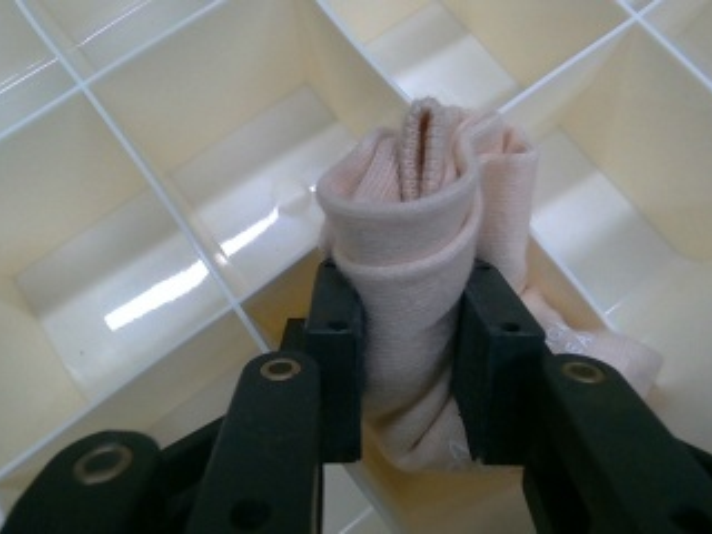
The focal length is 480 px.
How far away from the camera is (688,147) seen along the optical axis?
0.122 metres

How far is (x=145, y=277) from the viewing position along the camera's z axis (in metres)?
0.146

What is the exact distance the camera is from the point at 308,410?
0.197 feet

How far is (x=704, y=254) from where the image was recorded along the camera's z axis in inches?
5.61

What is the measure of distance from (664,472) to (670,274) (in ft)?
0.389

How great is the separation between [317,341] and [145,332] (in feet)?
0.296

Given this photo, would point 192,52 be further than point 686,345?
No

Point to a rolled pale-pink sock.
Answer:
(419,190)

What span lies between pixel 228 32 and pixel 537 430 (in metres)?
0.115

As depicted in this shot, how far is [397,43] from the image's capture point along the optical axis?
0.542 ft

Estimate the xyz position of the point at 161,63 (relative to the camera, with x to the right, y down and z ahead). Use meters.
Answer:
(-0.048, -0.050, 0.117)

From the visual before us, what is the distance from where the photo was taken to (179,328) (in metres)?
0.142

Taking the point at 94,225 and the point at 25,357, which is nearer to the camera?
the point at 25,357

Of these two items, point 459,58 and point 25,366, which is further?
point 459,58

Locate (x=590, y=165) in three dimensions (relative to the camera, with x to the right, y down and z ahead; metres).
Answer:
(0.076, -0.033, 0.155)

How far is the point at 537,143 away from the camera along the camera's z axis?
0.156m

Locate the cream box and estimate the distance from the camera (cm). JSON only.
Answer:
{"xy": [107, 119], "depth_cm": 10.7}

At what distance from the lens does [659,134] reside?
0.127m

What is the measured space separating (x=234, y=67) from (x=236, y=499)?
118 millimetres
